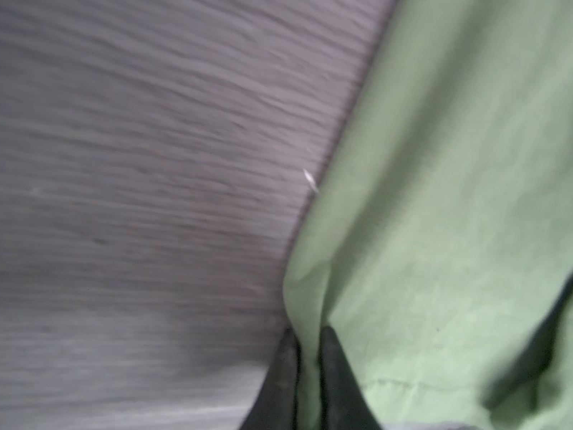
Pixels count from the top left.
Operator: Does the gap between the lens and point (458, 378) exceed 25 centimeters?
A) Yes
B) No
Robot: B) No
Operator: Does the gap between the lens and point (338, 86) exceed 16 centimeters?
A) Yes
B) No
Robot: B) No
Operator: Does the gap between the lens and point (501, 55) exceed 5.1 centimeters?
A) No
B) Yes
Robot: B) Yes
